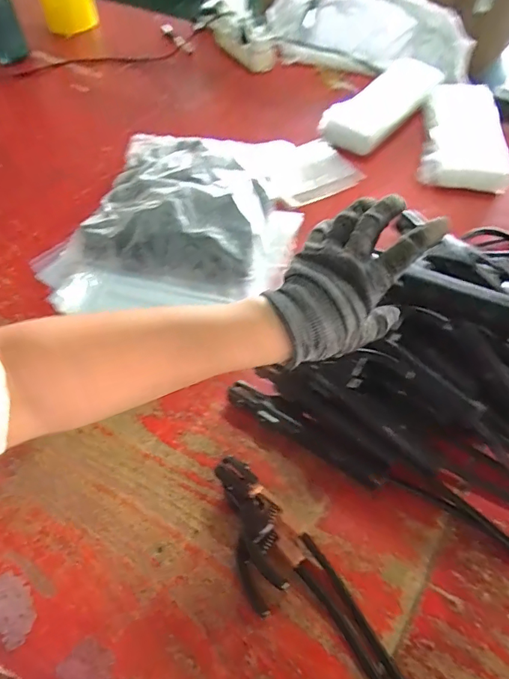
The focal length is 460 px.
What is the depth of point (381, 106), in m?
0.890
